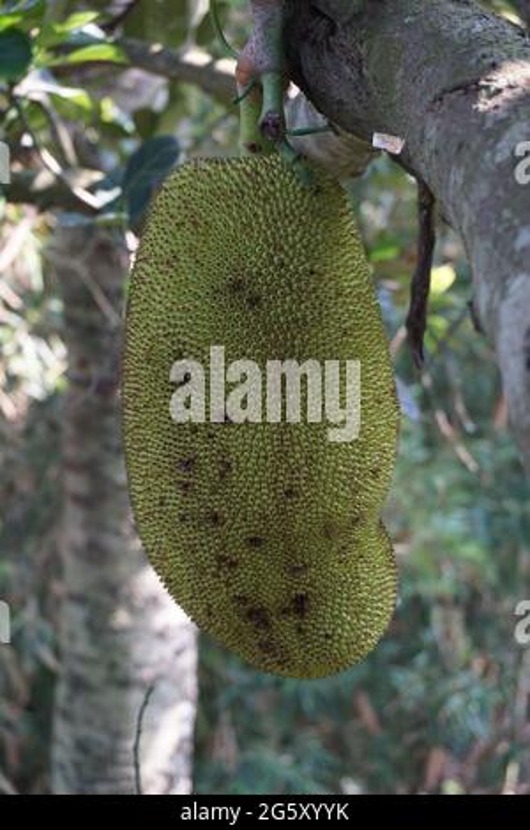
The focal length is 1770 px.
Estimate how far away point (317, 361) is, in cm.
140.2
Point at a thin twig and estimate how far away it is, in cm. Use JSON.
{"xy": [423, 274], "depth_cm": 151.4}
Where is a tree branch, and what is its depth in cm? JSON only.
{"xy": [184, 66], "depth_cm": 217.9}
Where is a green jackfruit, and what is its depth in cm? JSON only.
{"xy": [262, 479], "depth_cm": 140.1}
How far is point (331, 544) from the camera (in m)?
1.438
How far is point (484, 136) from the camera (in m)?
1.144
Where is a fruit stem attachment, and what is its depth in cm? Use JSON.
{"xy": [251, 122], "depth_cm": 147.2}
